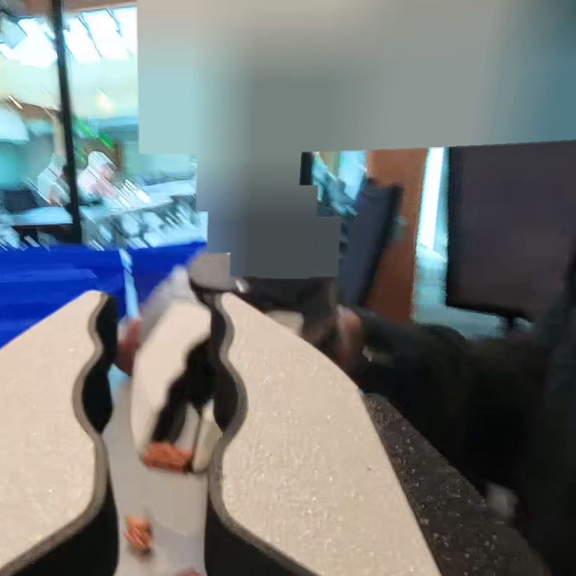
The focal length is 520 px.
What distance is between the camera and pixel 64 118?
1567 millimetres

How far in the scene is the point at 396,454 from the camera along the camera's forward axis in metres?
0.085

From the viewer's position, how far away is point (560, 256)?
35.37 inches

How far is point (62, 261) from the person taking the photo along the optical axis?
0.897 meters

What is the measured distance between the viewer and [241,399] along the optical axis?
9.1 centimetres

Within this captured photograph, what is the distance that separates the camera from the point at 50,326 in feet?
0.334
